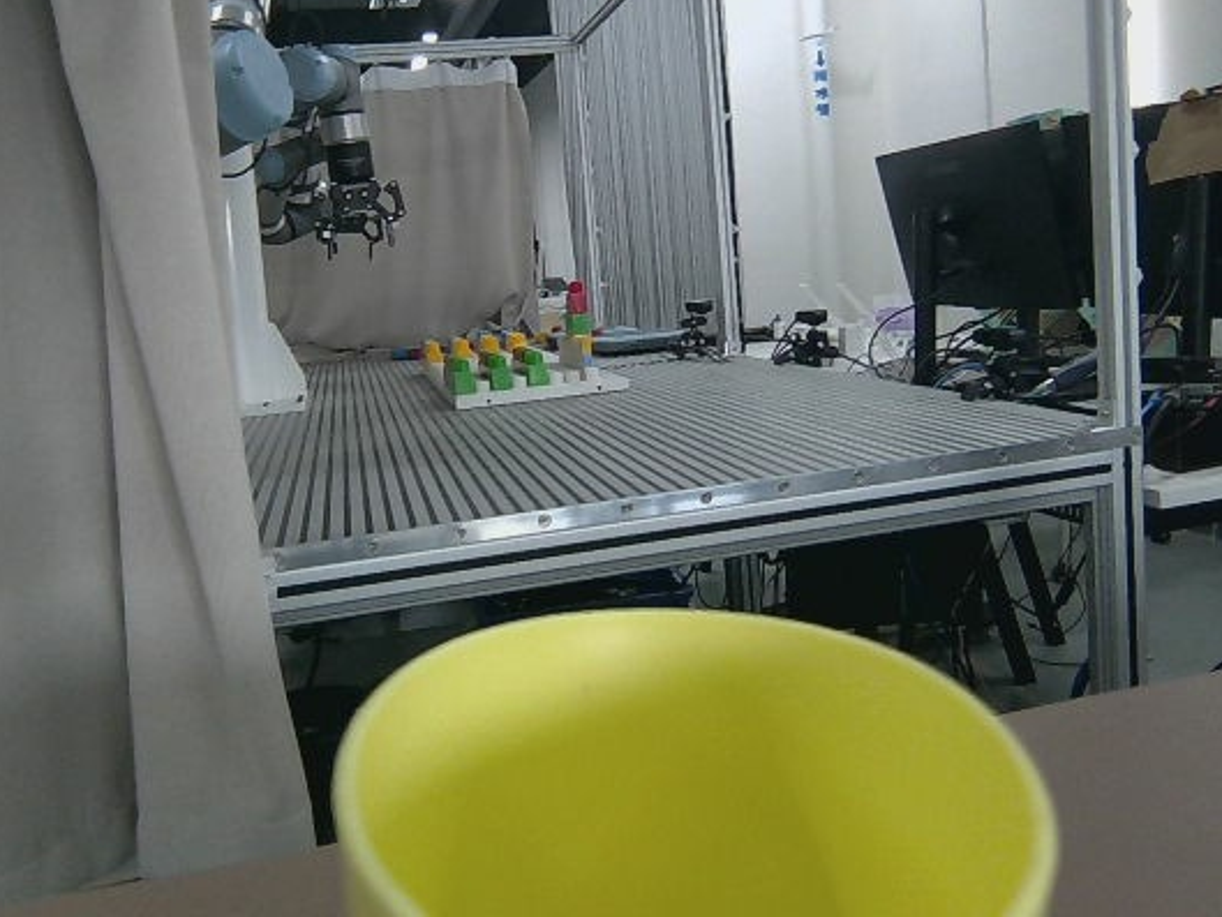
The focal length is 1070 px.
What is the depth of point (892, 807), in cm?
13.3
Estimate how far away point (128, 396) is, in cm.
85.3
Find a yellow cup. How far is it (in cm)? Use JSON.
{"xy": [615, 761], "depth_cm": 14.8}
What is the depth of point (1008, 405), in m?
1.334
